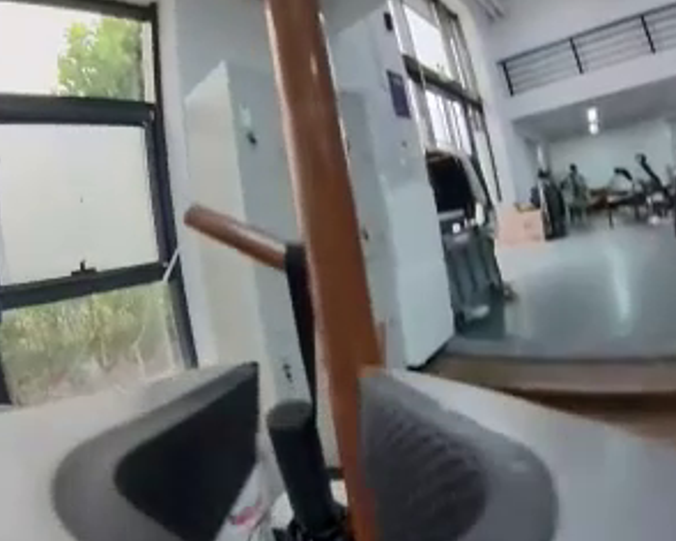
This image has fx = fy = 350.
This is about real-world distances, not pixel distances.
How far from the point at <72, 381> is the point at <456, 321>? Use a full sentence.
From the point at <456, 321> to the point at <72, 381> it is 2.32m.
distance camera the point at <162, 291>
Tell me briefly.
The point at <162, 291> sits 1.72m from the camera.
Where along the depth axis is the point at <454, 330>, counting from the camera? Use a full sentence.
Relative to the camera, the point at <454, 330> sits at a depth of 2.46m.
